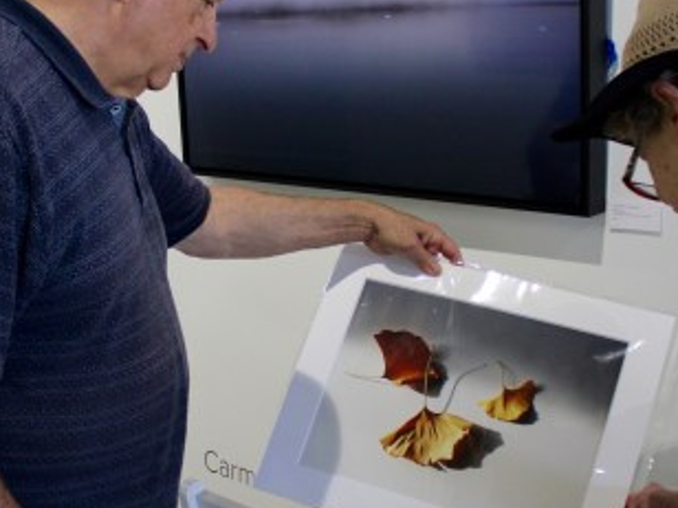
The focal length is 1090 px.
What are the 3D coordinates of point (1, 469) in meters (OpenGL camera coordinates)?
(-0.40, -0.26, -1.27)

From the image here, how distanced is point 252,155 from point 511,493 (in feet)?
2.97

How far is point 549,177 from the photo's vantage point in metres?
1.63

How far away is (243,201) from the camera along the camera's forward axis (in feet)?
5.69

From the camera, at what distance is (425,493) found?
1.42m

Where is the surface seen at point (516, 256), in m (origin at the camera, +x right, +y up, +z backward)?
(0.28, 0.00, -1.77)

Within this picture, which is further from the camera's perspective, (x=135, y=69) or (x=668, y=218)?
(x=668, y=218)

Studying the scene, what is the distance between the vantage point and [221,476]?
2.35 metres

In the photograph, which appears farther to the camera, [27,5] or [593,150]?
[593,150]

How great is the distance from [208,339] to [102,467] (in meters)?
1.01

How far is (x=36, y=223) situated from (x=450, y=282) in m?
0.60

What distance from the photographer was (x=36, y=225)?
1.15 m

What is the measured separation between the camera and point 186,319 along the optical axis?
93.1 inches

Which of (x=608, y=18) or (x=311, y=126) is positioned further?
(x=311, y=126)

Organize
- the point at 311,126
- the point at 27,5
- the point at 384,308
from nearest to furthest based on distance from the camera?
the point at 27,5, the point at 384,308, the point at 311,126

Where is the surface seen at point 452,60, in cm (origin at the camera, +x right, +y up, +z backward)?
(17, 30, -170)

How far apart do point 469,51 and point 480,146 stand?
14cm

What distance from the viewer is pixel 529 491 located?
1.36 meters

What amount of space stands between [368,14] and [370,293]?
1.64 feet

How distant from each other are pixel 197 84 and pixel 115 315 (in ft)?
2.94

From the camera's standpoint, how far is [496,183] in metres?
1.70

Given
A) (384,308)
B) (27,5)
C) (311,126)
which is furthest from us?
(311,126)

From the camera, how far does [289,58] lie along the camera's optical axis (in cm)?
191
